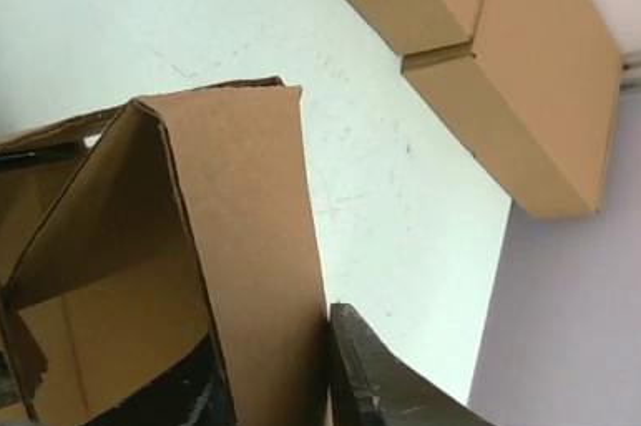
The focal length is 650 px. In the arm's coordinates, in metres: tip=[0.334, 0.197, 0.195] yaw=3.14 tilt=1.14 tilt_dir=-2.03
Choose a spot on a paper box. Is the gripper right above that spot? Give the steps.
Paper box: pixel (244, 171)
Where the gripper would land: (3, 300)
Error right in the image ≈ -0.031 m, after correcting for the viewing angle (in raw pixels, the point is right of the landing spot)
Error up in the image ≈ 0.027 m
Image right, in the arm's axes = (cos(yaw), sin(yaw)) = (cos(3.14), sin(3.14)) = (-1.000, 0.002)
Image up, in the arm's axes = (-sin(yaw), cos(yaw)) = (-0.002, -1.000)
Move = error right · image right + error up · image up = -0.031 · (-1.000, 0.002) + 0.027 · (-0.002, -1.000) = (0.031, -0.027) m
New position = tip + move = (0.334, 0.197) + (0.031, -0.027) = (0.365, 0.170) m
Length of the move = √(0.031² + (-0.027)²) = 0.041 m
Lined up (within 0.02 m)? 0.041 ≥ 0.02, so no
